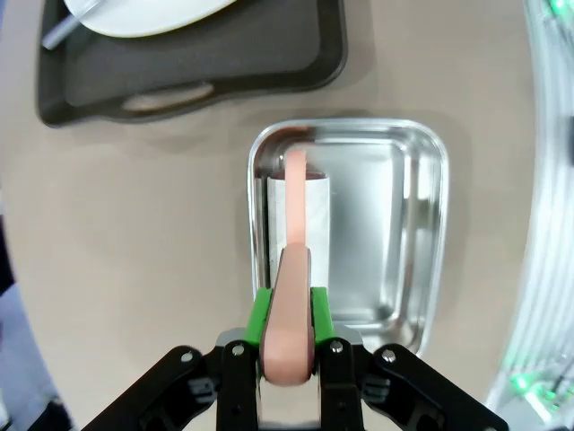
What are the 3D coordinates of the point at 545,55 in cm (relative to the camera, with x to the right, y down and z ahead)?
(38.0, -24.2, 32.0)

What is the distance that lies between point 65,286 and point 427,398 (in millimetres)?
378

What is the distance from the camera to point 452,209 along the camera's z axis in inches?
9.79

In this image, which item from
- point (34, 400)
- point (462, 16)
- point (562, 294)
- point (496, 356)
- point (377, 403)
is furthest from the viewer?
point (34, 400)

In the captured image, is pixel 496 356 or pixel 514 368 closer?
pixel 496 356

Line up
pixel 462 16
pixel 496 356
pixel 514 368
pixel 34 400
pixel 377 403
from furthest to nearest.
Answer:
pixel 34 400 > pixel 514 368 > pixel 496 356 > pixel 462 16 > pixel 377 403

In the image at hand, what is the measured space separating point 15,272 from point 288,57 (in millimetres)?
420

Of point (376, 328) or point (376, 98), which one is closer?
point (376, 98)

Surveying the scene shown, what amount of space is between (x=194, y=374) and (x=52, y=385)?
7.958 feet

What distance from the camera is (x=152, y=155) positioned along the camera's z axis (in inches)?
10.47

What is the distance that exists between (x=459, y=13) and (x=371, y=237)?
0.211 meters

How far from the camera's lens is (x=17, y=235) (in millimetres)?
307

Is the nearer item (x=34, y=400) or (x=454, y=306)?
(x=454, y=306)

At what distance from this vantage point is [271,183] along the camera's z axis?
8.22 inches

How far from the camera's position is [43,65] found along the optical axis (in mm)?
225

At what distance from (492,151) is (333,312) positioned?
19.8 centimetres

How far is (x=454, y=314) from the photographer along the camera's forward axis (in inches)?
10.61

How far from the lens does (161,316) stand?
0.994 feet

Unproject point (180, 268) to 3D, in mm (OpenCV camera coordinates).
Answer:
(-97, 44, 288)

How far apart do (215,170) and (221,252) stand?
7.2cm

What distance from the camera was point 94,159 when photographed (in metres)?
0.273

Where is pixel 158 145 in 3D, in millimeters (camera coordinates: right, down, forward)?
(-111, -65, 263)

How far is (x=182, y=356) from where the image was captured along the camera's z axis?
98 mm
